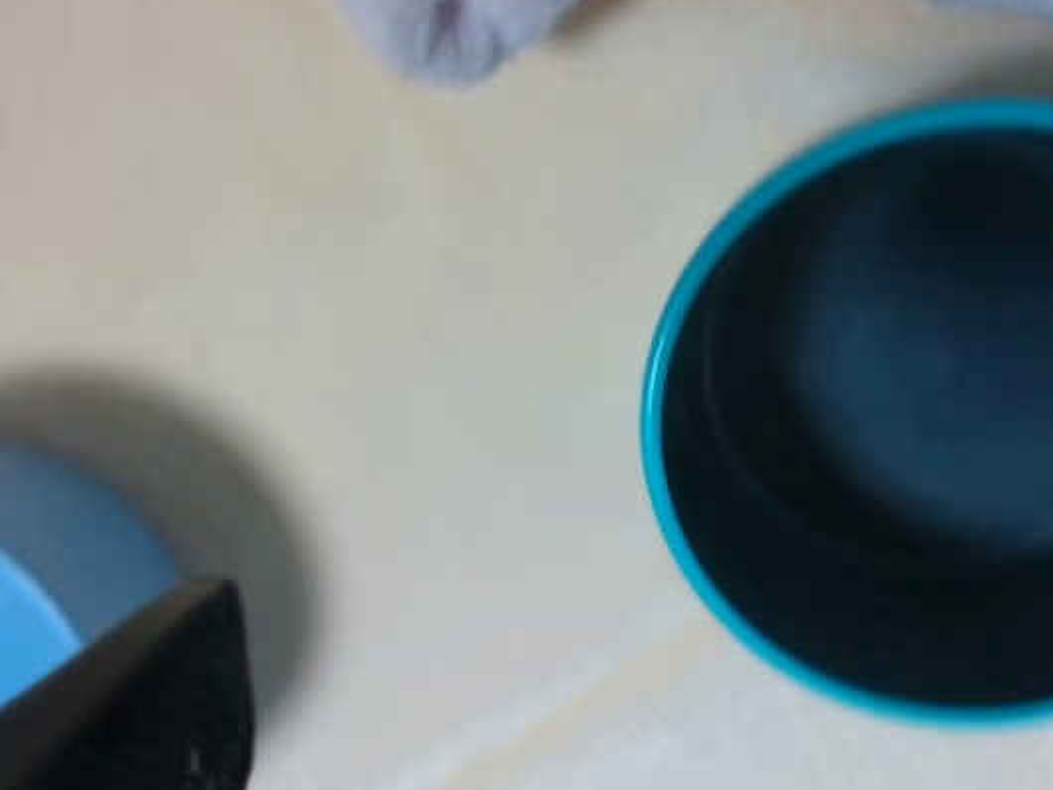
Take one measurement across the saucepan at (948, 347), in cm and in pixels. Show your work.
True size ≈ 11.2 cm
Endpoints: (948, 102), (948, 723)
Size in pixels = 723 - 102 = 621 px
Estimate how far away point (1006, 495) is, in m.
0.265
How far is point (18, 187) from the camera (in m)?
0.283
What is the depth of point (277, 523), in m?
0.294
